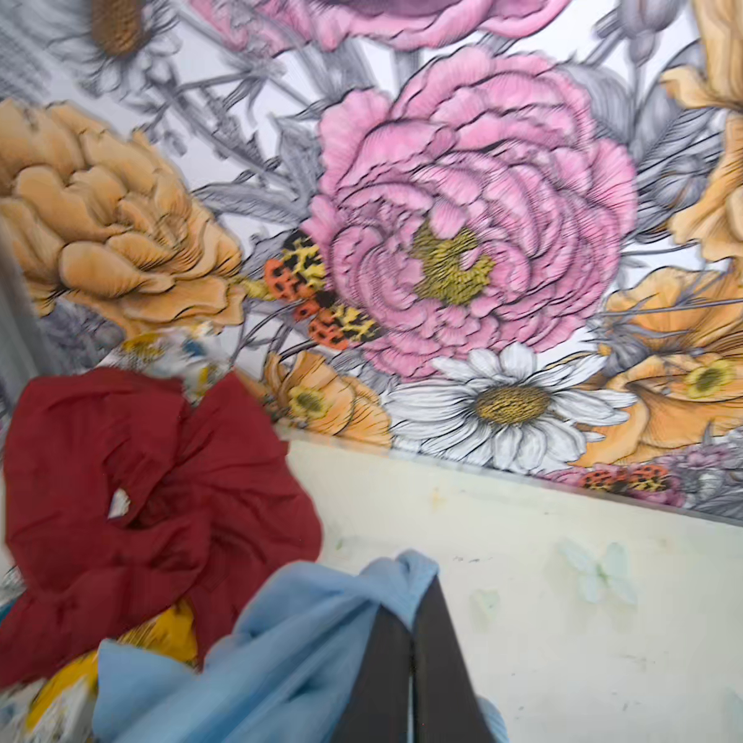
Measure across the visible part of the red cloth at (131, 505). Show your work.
Physical span ≈ 23.8 cm
Endpoints: (110, 368), (149, 618)
Span in the image = √((149 − 110)² + (618 − 368)²) = 253 px
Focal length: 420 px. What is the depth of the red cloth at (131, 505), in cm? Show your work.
Depth = focal length × physical span ÷ span in the image = 420 × 23.8 ÷ 253 = 39.5 cm
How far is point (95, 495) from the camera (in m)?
0.431
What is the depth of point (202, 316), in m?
0.512
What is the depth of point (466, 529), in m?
0.580
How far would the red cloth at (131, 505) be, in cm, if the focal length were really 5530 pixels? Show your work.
Depth = focal length × physical span ÷ span in the image = 5530 × 23.8 ÷ 253 = 520.2 cm
